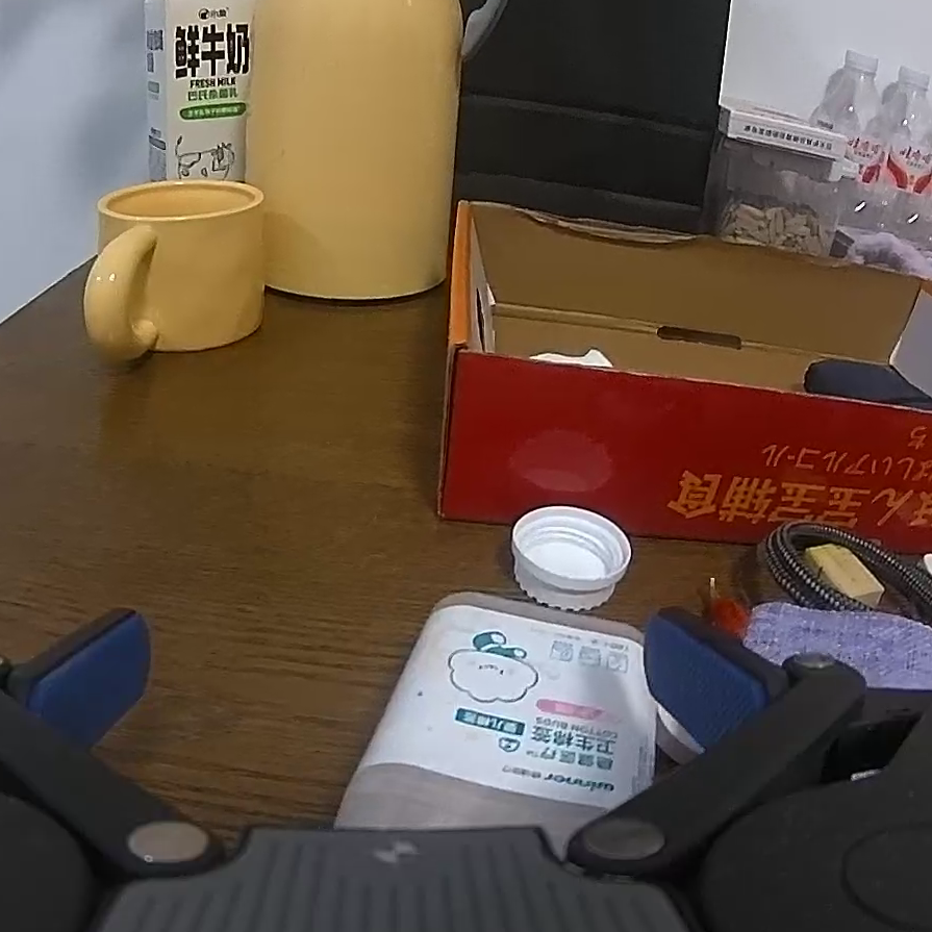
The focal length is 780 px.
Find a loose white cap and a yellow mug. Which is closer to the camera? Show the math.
Loose white cap: at (569, 546), depth ≈ 25.4 cm
Yellow mug: at (179, 265), depth ≈ 38.0 cm
Depths: 25.4 < 38.0
Closer: loose white cap
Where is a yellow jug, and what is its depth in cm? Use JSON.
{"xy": [361, 82], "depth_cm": 41.8}
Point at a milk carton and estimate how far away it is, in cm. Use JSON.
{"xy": [200, 61], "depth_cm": 50.2}
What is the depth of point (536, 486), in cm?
27.6
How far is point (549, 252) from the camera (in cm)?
45.4
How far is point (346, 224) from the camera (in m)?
0.455
